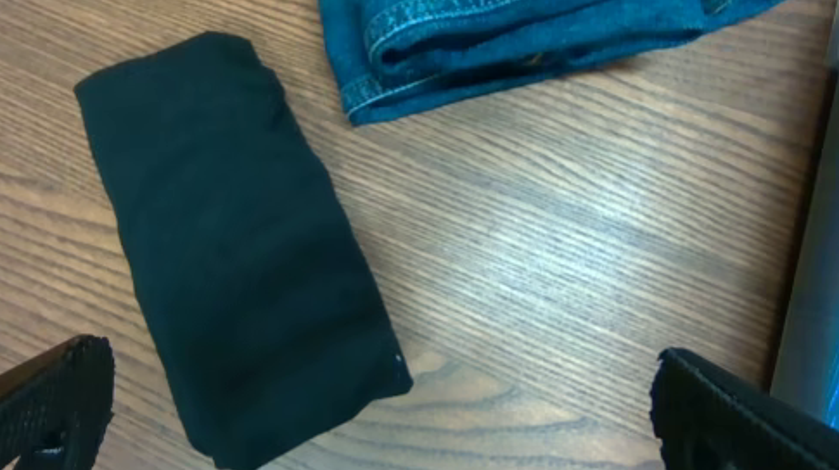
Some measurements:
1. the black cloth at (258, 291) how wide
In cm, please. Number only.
9.9
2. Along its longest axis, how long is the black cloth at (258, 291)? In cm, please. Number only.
18.6
